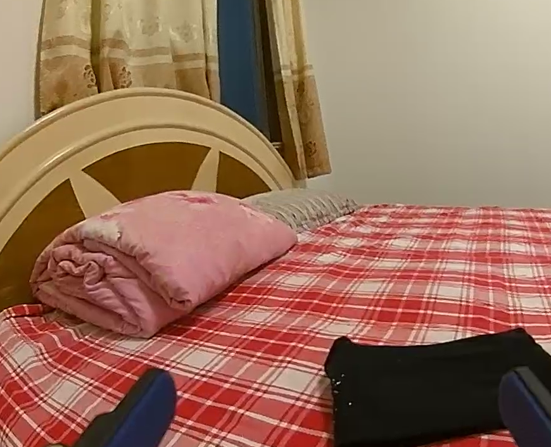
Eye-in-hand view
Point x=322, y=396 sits 46.1 cm from the camera.
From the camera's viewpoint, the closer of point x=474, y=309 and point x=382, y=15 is point x=474, y=309.
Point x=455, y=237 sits 105.3 cm from the camera.
